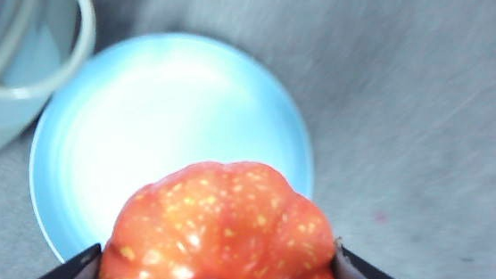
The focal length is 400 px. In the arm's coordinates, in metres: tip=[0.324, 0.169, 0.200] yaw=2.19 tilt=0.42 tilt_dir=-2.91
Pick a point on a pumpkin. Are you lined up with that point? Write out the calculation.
Pumpkin: pixel (219, 272)
Where the gripper would land: (217, 254)
Gap right in the picture ~ -0.004 m
Gap up in the picture ~ 0.001 m
Picture right, in the arm's axes = (cos(yaw), sin(yaw)) = (cos(2.19), sin(2.19)) = (-0.580, 0.814)
Picture up, in the arm's axes = (-sin(yaw), cos(yaw)) = (-0.814, -0.580)
Move = gap right * picture right + gap up * picture up = -0.004 * (-0.580, 0.814) + 0.001 * (-0.814, -0.580) = (0.002, -0.004) m
Goal = tip + move = (0.324, 0.169) + (0.002, -0.004) = (0.326, 0.165) m
Length of the move = sqrt(0.002**2 + (-0.004)**2) = 0.004 m
Lined up (within 0.02 m)? 0.004 < 0.02, so yes
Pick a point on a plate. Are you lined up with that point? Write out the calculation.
Plate: pixel (174, 134)
Where the gripper would land: (217, 254)
Gap right in the picture ~ -0.003 m
Gap up in the picture ~ 0.063 m
Picture right, in the arm's axes = (cos(yaw), sin(yaw)) = (cos(2.19), sin(2.19)) = (-0.580, 0.814)
Picture up, in the arm's axes = (-sin(yaw), cos(yaw)) = (-0.814, -0.580)
Move = gap right * picture right + gap up * picture up = -0.003 * (-0.580, 0.814) + 0.063 * (-0.814, -0.580) = (-0.050, -0.039) m
Goal = tip + move = (0.324, 0.169) + (-0.050, -0.039) = (0.274, 0.130) m
Length of the move = sqrt((-0.050)**2 + (-0.039)**2) = 0.063 m
Lined up (within 0.02 m)? 0.063 >= 0.02, so no
